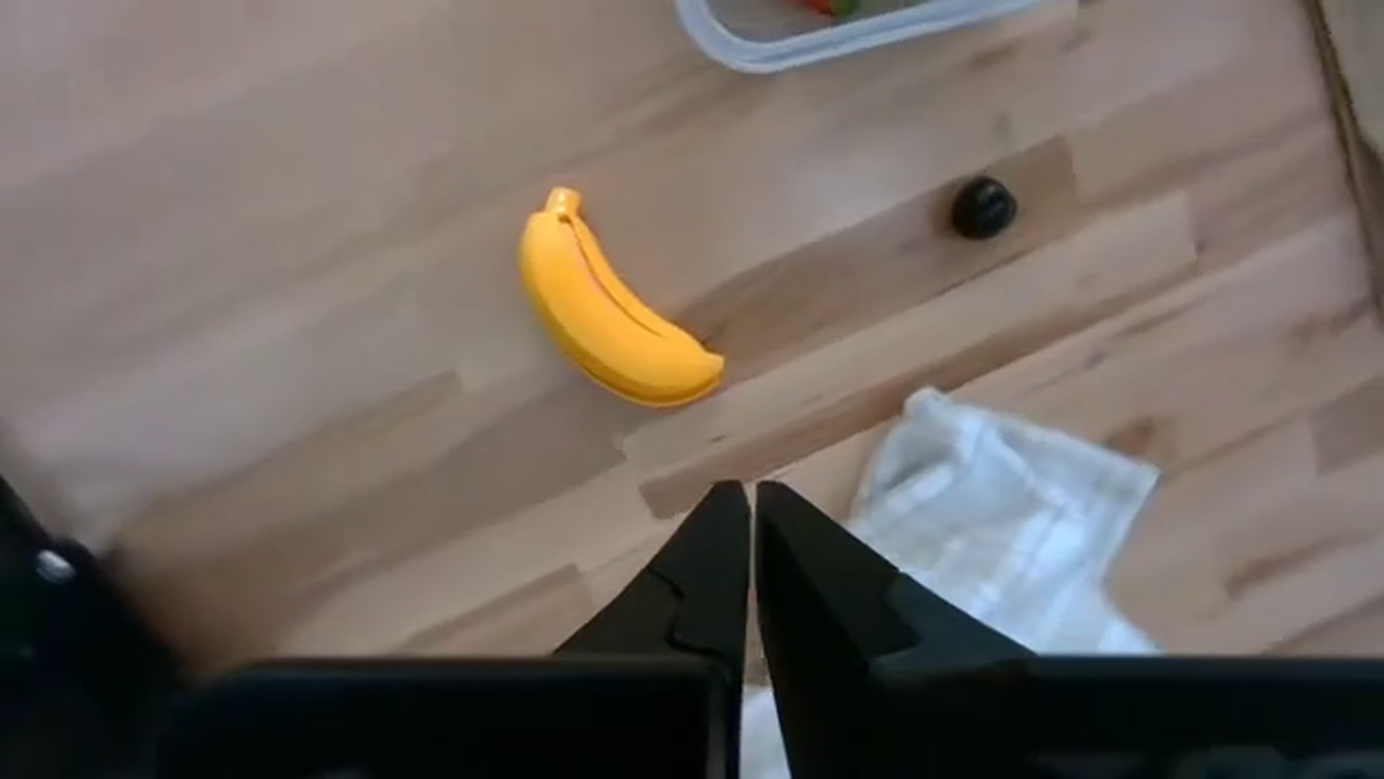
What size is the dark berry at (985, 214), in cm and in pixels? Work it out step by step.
Real span ≈ 2.4 cm
Edges: (961, 189), (1002, 231)
Span in the image = √((1002 - 961)² + (231 - 189)²) = 59 px
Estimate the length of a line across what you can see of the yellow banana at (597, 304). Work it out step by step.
Real span ≈ 9.0 cm
Edges: (526, 223), (684, 403)
Span in the image = √((684 - 526)² + (403 - 223)²) = 240 px
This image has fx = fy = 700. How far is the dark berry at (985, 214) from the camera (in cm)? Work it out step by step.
Distance = focal length × real span / span in the image = 700 × 2.4 / 59 = 28.5 cm
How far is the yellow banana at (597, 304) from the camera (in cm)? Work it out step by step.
Distance = focal length × real span / span in the image = 700 × 9.0 / 240 = 26.2 cm
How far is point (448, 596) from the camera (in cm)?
31.0
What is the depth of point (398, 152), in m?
0.262
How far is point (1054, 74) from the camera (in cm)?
29.2
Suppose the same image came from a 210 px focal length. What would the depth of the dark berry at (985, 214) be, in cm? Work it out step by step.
Distance = focal length × real span / span in the image = 210 × 2.4 / 59 = 8.5 cm
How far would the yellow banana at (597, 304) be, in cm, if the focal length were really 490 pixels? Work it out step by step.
Distance = focal length × real span / span in the image = 490 × 9.0 / 240 = 18.4 cm
